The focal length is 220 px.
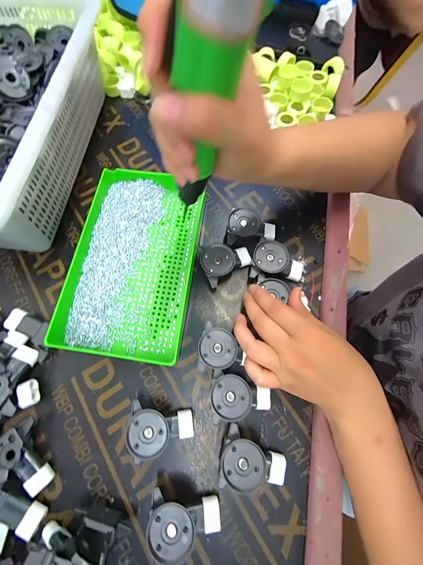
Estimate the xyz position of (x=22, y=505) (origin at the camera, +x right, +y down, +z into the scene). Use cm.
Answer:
(-18.8, 22.2, 21.5)

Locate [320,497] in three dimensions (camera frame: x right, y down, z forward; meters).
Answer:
(0.108, 0.213, 0.226)

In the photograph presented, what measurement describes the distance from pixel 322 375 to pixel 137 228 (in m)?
0.273

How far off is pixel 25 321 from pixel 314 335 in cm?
32.9

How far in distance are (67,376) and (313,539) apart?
303mm

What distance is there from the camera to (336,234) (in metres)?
0.312

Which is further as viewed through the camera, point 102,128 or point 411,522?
point 102,128

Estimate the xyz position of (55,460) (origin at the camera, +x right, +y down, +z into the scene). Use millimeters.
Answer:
(-171, 194, 237)

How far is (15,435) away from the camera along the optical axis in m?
0.223

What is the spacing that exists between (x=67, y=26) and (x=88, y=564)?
637mm

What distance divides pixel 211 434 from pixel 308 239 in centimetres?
27.7

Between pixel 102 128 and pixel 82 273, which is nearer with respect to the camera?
pixel 82 273

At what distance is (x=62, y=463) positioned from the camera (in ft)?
0.778

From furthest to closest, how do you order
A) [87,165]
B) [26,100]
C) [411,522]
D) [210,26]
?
[87,165] → [26,100] → [411,522] → [210,26]

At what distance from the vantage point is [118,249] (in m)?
0.292

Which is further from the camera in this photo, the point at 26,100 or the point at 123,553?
the point at 26,100

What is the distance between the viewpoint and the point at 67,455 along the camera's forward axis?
24.0 centimetres

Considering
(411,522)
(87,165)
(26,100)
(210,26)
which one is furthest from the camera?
(87,165)

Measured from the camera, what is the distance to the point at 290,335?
0.211 meters

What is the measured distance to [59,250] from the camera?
1.041ft

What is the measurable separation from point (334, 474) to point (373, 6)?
1043 mm

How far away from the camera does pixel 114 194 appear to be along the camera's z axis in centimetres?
31.3

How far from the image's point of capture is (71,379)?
264mm
